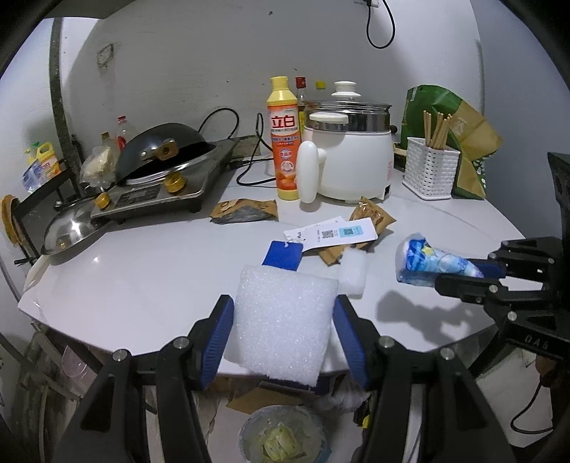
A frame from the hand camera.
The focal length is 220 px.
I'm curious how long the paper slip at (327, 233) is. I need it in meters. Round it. I'd say 0.12 m.
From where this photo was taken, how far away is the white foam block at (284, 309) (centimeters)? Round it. That's 11 cm.
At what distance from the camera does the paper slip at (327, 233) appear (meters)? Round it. I'd say 0.29 m.
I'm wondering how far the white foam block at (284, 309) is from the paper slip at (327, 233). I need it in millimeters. Approximately 196 mm.
